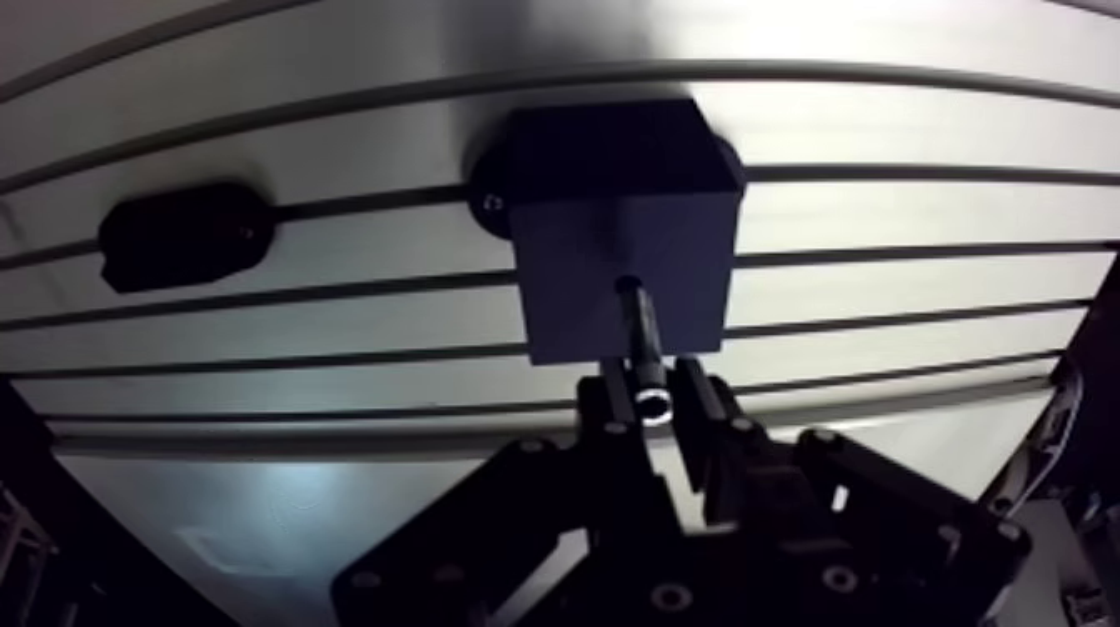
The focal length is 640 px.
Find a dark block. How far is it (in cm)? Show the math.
Position in the image: (620, 185)
Endpoints: (512, 238), (735, 222)
Size in pixels = √((735 - 512)² + (238 - 222)²) = 224 px
Real size ≈ 7.3 cm
Depth = focal length × real size / size in pixels = 640 × 7.3 / 224 = 20.9 cm
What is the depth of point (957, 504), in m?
0.102
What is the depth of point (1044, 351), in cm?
35.0
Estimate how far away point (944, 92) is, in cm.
23.1
